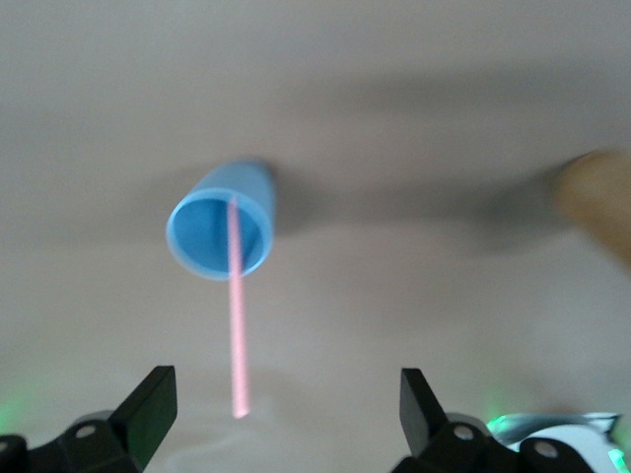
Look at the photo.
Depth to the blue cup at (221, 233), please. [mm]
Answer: approximately 346 mm
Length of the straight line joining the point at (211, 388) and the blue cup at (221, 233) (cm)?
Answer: approximately 31.4 cm
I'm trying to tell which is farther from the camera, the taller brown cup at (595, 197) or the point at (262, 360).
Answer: the point at (262, 360)
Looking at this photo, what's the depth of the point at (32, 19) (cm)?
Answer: approximately 31.3 cm
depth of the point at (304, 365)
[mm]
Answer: approximately 526 mm
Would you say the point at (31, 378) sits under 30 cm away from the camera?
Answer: no
